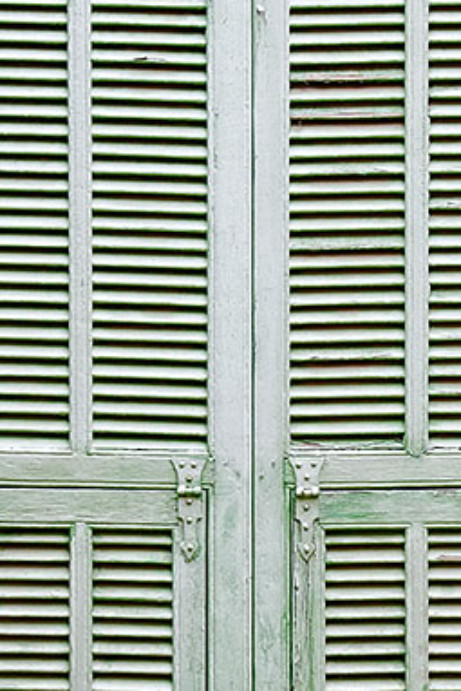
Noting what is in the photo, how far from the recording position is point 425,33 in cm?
289

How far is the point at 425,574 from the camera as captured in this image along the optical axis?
277 cm

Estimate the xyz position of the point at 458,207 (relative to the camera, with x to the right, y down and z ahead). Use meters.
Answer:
(0.49, -0.30, 2.86)

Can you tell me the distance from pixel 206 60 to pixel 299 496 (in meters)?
0.96

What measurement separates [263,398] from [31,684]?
2.60 ft

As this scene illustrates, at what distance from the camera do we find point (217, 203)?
2.85 metres

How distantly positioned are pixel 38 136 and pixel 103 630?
108 cm

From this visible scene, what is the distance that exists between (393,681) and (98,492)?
754 millimetres

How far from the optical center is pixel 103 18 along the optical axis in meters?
2.90

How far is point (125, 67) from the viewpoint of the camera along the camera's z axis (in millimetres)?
2889

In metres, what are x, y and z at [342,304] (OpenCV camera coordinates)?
(0.24, -0.09, 2.85)

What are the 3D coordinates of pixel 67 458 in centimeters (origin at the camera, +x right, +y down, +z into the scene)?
(-35, 24, 280)

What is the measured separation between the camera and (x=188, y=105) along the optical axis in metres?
2.89

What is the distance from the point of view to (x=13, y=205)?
286cm

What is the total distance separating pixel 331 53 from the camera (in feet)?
9.49

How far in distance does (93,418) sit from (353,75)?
3.06 feet

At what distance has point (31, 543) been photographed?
279 centimetres

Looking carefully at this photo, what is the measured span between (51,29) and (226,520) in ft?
3.70
